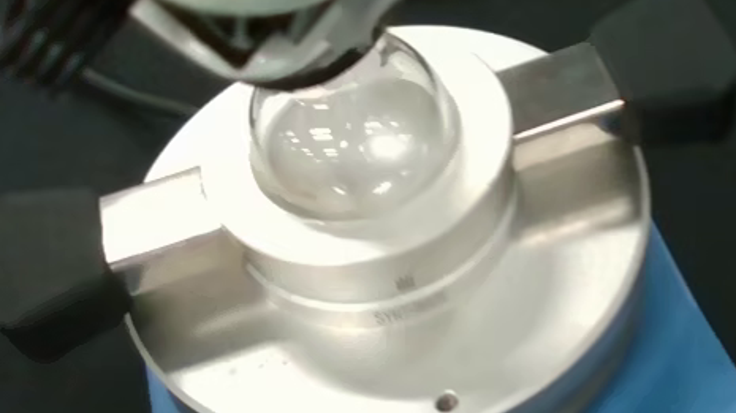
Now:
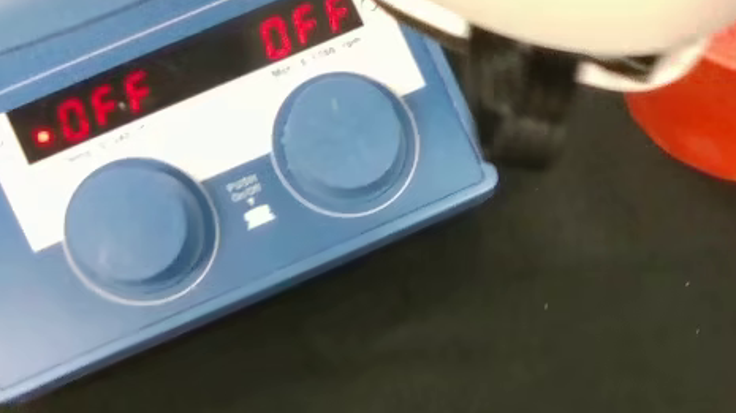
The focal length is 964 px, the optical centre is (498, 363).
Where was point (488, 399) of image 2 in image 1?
out of view
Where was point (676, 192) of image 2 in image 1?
out of view
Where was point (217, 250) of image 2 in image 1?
out of view
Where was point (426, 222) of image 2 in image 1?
out of view
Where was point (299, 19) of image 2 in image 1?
out of view
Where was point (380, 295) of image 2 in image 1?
out of view
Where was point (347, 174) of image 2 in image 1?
out of view
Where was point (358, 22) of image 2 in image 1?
out of view
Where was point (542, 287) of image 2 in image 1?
out of view
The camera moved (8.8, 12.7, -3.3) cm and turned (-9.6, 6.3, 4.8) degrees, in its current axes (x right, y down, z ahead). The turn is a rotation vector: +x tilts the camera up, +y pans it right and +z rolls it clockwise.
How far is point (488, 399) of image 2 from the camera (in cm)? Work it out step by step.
In image 1: out of view, so can't triangulate
Depth by eye ≈ 29.4 cm
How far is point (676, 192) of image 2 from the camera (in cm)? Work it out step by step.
In image 1: out of view, so can't triangulate
Depth by eye ≈ 31.5 cm
